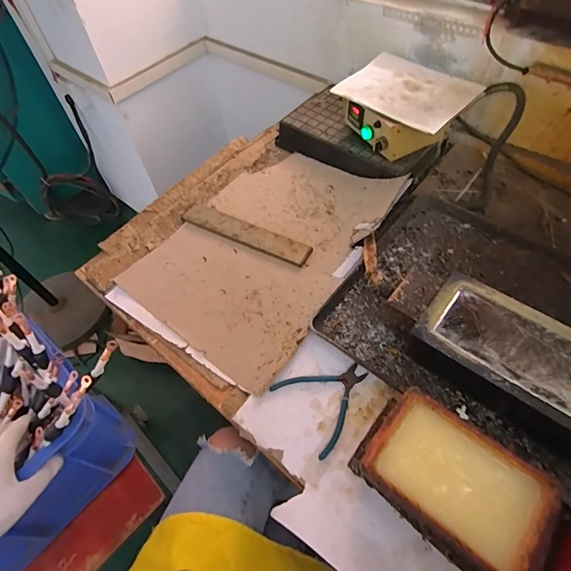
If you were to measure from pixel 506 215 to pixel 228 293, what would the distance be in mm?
593

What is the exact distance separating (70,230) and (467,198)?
206.8 cm

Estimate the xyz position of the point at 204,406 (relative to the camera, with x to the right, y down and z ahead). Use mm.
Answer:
(-304, 453, 1435)

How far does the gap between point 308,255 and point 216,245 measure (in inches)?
7.87

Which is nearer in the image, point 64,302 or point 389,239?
point 389,239

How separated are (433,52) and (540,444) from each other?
81.5cm

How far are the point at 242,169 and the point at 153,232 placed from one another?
0.27 metres

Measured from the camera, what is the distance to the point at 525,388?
0.49 metres

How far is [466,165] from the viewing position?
2.897ft

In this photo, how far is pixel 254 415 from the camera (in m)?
0.58

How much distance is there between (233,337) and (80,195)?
5.711 feet

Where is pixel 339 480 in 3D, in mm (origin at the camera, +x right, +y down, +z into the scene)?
(75, 268, 524)

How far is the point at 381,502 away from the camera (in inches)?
20.12

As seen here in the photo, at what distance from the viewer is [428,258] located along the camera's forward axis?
0.73 m

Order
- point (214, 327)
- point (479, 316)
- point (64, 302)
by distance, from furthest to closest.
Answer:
1. point (64, 302)
2. point (214, 327)
3. point (479, 316)

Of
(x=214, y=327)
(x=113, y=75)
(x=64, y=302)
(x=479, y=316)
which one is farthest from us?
(x=64, y=302)

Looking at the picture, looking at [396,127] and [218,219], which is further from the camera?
[218,219]

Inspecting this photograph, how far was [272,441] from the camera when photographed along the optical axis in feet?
1.84

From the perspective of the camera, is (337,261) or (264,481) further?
(337,261)

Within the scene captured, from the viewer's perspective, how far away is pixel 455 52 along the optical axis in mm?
822

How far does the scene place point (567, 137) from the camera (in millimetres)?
793

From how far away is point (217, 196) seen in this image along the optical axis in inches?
36.01

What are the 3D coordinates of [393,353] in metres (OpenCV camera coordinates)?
(0.176, 0.110, 0.622)
